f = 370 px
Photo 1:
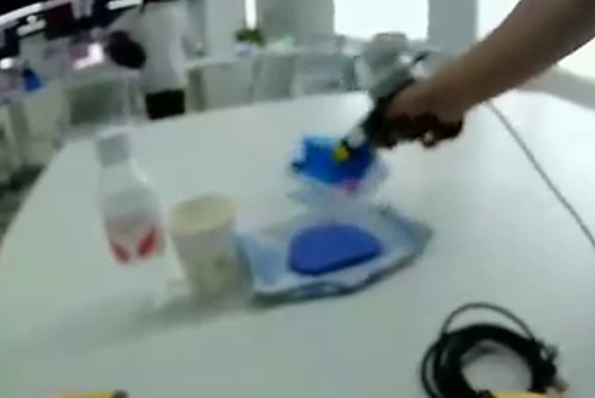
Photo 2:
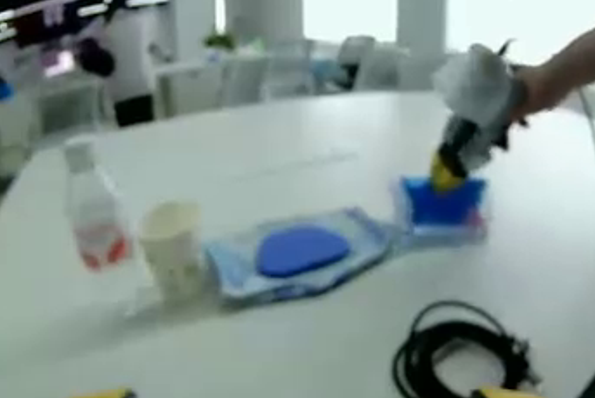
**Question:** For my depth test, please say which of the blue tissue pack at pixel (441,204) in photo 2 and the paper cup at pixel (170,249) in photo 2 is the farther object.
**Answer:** blue tissue pack

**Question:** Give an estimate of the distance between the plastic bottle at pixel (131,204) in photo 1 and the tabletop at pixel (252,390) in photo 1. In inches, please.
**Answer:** 7.2

